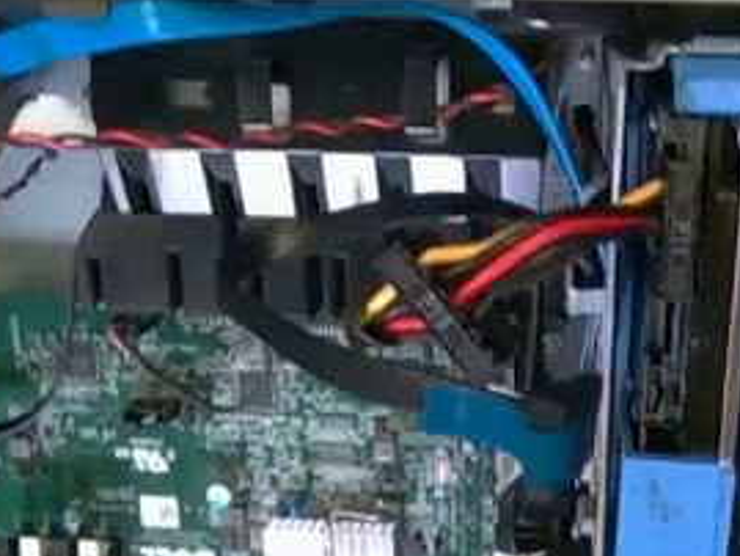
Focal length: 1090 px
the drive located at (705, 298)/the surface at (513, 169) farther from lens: surface at (513, 169)
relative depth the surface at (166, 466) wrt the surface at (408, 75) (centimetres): 14.2
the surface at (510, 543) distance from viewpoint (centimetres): 30.4
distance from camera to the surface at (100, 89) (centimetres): 25.9
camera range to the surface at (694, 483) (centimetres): 19.9
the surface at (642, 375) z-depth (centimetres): 20.1
